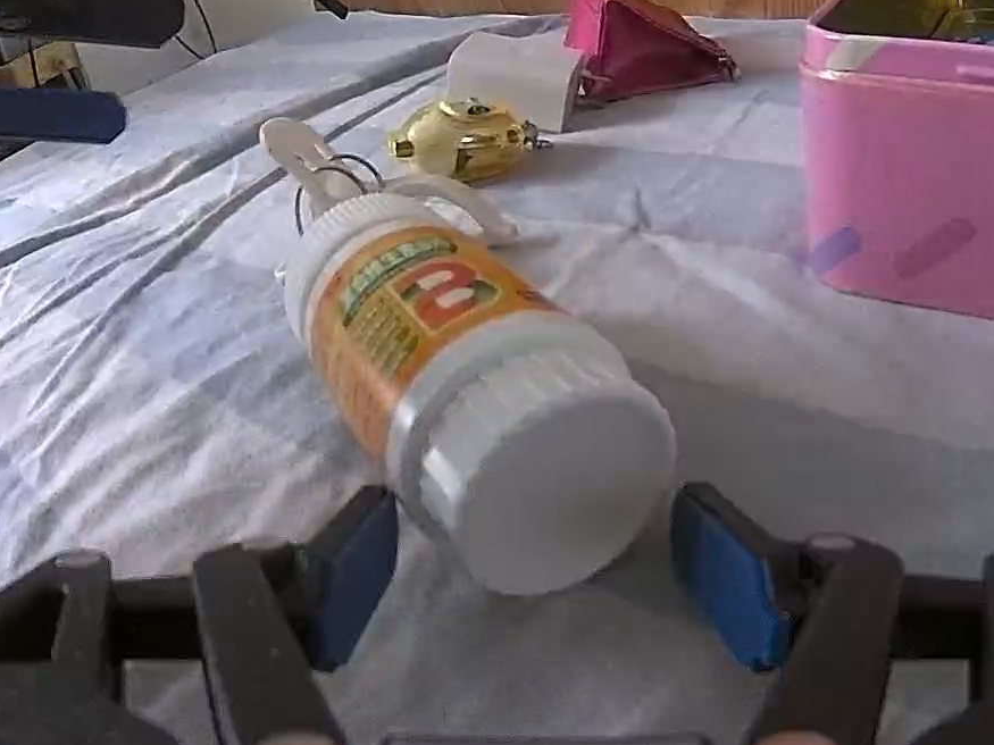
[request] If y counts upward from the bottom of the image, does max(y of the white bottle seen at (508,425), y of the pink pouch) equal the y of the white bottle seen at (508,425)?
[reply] no
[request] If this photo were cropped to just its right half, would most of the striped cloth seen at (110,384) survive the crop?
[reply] no
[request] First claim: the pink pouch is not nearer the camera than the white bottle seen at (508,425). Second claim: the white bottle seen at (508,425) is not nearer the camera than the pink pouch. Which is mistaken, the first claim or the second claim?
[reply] the second claim
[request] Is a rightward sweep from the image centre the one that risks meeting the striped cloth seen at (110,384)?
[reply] no
